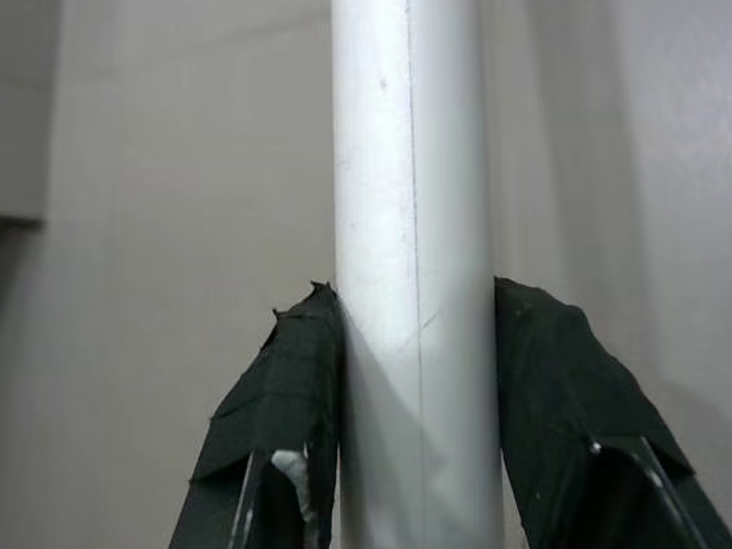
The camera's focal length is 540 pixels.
distance the white round table leg at pixel (415, 177) and the surface at (546, 379)
Reply in plain English.
Approximately 3.7cm.
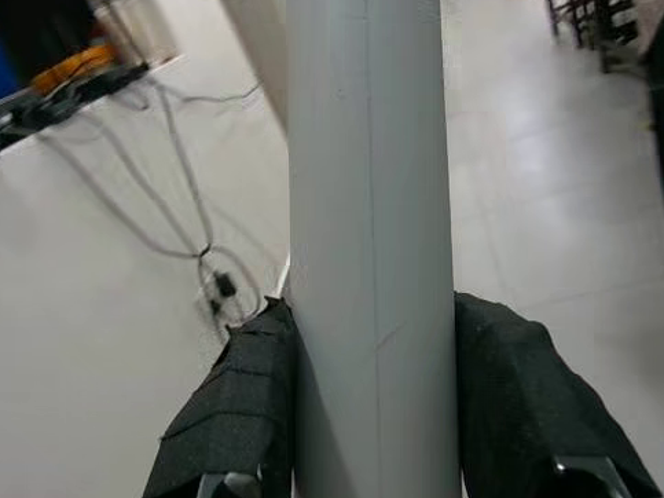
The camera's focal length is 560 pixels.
distance the surface at (321, 264) and the leg at pixel (370, 211)
Reply in plain English.
Approximately 1.2cm.
